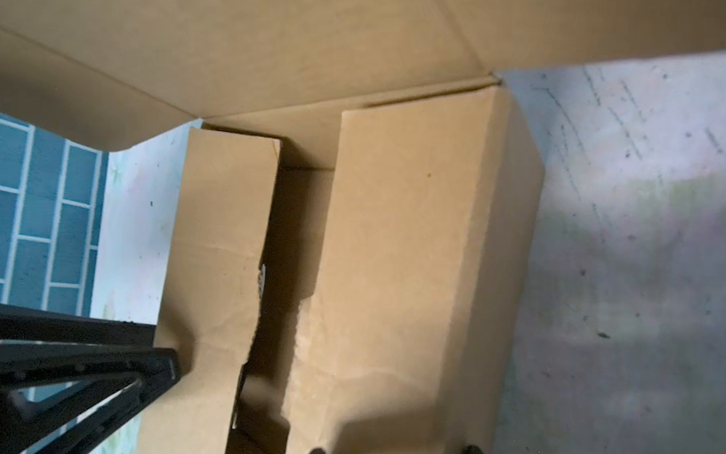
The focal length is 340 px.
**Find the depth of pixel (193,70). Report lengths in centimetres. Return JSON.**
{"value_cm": 10.2}

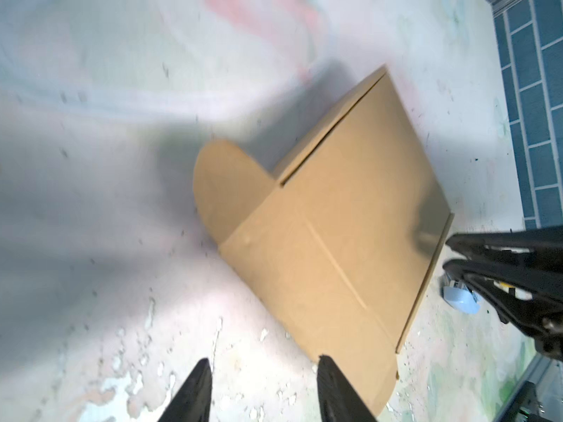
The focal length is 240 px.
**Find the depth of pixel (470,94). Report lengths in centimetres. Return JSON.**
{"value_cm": 46.4}

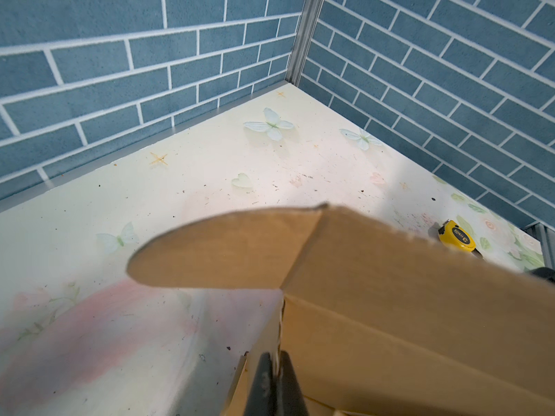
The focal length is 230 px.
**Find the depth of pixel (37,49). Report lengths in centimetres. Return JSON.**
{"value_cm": 25.6}

